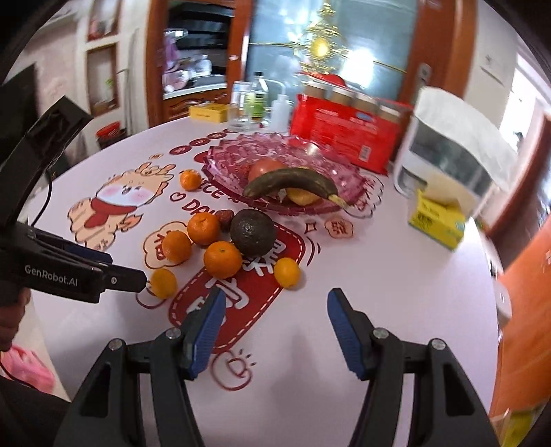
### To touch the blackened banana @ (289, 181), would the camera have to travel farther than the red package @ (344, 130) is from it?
no

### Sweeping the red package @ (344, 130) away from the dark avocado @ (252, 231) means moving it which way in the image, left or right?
right

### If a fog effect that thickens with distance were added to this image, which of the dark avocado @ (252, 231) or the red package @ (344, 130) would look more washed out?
the red package

